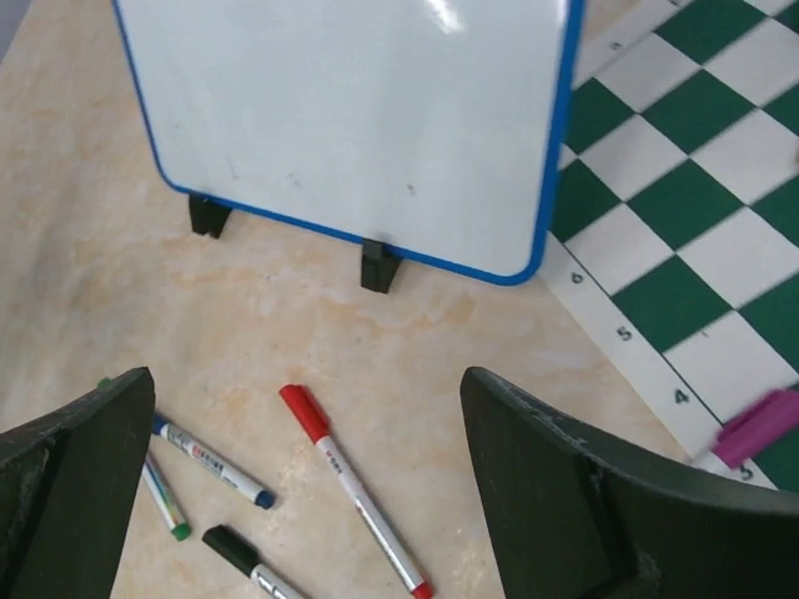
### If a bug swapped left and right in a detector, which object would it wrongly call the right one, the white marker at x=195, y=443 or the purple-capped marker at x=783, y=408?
The white marker.

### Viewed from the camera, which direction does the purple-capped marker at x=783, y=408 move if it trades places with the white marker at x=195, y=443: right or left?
Left.

